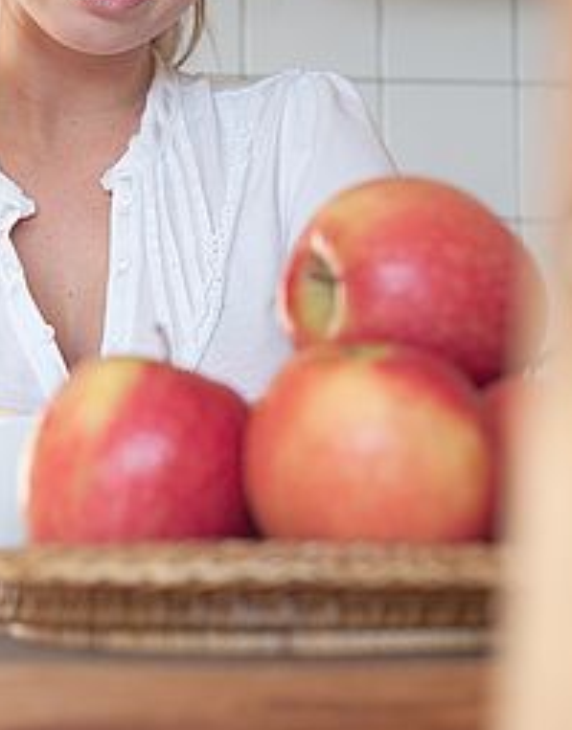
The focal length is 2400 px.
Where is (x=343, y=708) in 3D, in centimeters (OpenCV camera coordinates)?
(1, 8, 55)

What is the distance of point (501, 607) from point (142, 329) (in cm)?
83

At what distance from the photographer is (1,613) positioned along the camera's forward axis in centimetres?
66

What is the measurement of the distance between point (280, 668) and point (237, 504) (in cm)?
9

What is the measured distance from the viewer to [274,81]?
157 centimetres

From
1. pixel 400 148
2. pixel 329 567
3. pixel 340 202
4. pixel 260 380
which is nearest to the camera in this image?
pixel 329 567

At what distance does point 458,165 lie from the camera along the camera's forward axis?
2.84 meters

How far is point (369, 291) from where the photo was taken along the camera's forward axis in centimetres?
68

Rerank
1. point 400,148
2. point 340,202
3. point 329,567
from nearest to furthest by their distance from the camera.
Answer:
point 329,567 → point 340,202 → point 400,148

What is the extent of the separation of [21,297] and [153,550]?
79 cm

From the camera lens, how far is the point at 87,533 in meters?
0.64

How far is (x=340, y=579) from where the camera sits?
0.59 meters

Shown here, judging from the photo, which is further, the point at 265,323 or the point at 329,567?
the point at 265,323

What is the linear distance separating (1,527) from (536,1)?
2175 millimetres

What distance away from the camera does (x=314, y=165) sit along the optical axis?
1510 millimetres

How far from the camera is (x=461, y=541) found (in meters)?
0.62

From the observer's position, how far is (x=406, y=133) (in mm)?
2829

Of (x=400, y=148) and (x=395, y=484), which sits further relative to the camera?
(x=400, y=148)

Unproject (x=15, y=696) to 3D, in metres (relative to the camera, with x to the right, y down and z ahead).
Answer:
(-0.06, 0.08, 0.55)

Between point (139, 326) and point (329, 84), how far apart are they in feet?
0.85

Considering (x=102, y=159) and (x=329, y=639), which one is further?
(x=102, y=159)

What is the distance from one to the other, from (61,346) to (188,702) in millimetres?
888

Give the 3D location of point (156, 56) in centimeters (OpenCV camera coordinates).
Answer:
(-8, -20, 156)
